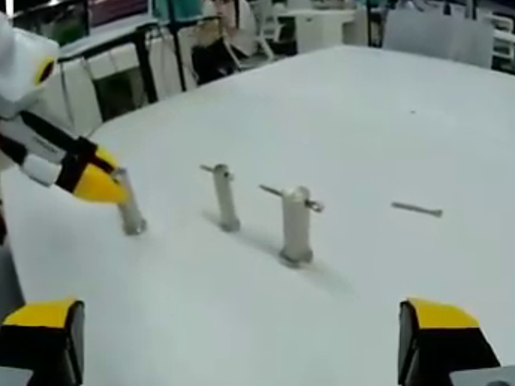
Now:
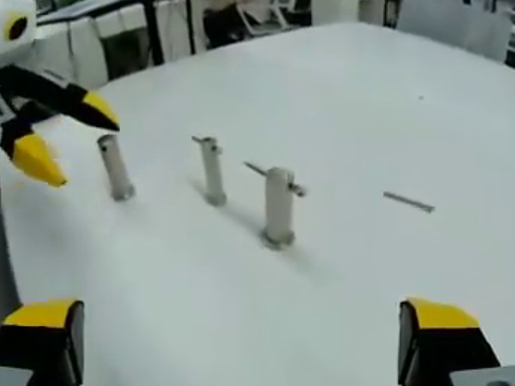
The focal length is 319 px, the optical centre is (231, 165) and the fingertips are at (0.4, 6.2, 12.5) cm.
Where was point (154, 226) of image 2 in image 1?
[169, 256]
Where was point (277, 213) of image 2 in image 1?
[295, 232]
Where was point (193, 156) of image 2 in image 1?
[206, 185]
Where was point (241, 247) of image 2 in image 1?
[258, 269]
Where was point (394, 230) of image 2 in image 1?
[405, 237]
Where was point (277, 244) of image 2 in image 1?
[296, 263]
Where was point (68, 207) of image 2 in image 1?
[80, 243]
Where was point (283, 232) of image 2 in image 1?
[302, 250]
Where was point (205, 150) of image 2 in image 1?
[218, 178]
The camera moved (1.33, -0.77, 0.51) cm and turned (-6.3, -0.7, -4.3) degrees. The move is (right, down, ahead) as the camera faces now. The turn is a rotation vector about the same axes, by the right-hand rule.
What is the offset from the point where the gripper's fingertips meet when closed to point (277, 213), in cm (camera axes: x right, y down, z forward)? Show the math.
Same point in image 1: (295, 232)
Lens distortion: too large to triangulate
Estimated depth ≈ 22.4 cm
Right of the camera = (x - centre x) · depth / focal length = (277 - 231) · 22.4 / 319 = 3.2 cm
Down from the camera = (y - centre y) · depth / focal length = (213 - 165) · 22.4 / 319 = 3.4 cm
From the fingertips = (right, down, depth) - fingertips = (3.2, 3.4, 22.4) - (0.4, 6.2, 12.5) = (2.8, -2.8, 9.9) cm
Is that point where the fingertips would close? no
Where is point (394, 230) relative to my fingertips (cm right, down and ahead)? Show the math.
Same point in image 1: (405, 237)
Lens distortion: too large to triangulate
Estimated depth ≈ 24.0 cm
Right of the camera ≈ 13.8 cm
Down from the camera ≈ 5.5 cm
From the fingertips = (right, down, depth) - fingertips = (13.8, 5.5, 24.0) - (0.4, 6.2, 12.5) = (13.4, -0.7, 11.5) cm
Is that point where the fingertips would close? no
